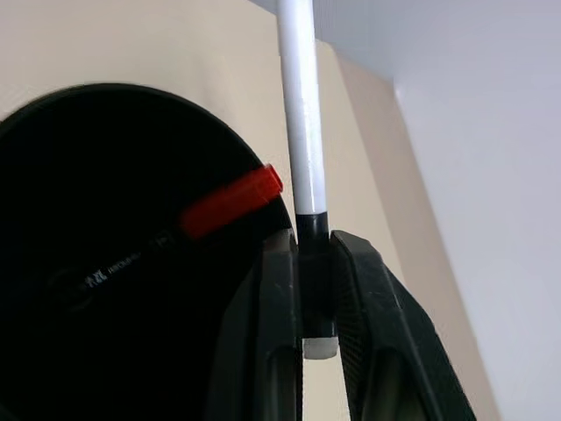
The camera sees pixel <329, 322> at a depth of 0.09 m.
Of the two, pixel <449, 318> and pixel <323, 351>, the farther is pixel <449, 318>.
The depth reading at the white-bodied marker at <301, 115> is 0.09 m.
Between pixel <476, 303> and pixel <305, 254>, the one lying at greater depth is pixel <476, 303>.
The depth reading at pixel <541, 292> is 0.48 m.
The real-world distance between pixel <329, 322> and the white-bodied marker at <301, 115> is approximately 0.06 m.
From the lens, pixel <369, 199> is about 0.42 m away.
